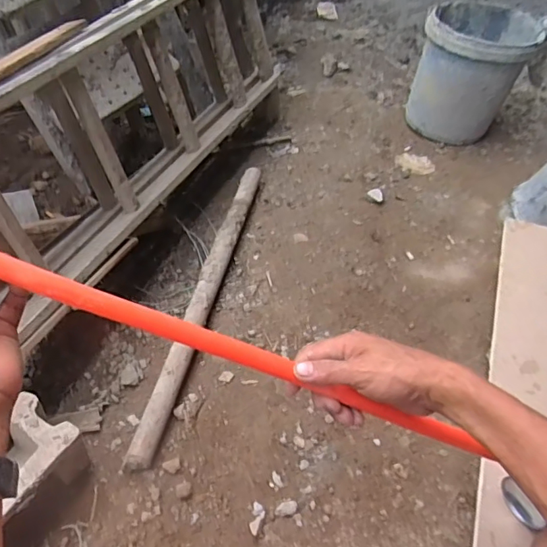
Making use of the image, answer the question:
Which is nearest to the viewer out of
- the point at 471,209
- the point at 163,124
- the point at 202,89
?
the point at 163,124

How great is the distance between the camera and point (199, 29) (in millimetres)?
1339

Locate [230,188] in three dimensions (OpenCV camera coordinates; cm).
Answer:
(-12.4, -23.8, 141.6)

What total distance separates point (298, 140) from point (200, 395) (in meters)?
0.909

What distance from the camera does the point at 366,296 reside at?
3.907 ft

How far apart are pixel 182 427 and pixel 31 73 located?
27.41 inches

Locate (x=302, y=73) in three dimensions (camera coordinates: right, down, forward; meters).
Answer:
(0.094, -0.708, 1.832)

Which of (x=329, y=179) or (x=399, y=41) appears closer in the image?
(x=329, y=179)

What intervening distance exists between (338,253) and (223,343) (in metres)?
0.856

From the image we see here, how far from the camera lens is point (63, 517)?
2.700ft

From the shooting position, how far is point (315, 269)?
1.243m

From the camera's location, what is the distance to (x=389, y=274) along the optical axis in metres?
1.246

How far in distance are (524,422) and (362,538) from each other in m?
0.543

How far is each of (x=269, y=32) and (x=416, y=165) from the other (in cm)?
92.8

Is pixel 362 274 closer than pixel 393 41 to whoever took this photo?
Yes

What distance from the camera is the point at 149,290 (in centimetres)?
116.1

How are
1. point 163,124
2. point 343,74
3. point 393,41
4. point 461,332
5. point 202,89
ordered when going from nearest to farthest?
point 461,332, point 163,124, point 202,89, point 343,74, point 393,41

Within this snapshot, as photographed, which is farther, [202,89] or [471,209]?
[202,89]

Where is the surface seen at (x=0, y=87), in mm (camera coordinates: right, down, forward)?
(-454, -309, 798)

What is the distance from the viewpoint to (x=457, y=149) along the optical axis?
5.225ft

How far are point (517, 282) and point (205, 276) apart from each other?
2.009ft

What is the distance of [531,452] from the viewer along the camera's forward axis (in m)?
0.398

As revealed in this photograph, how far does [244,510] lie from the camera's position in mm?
860
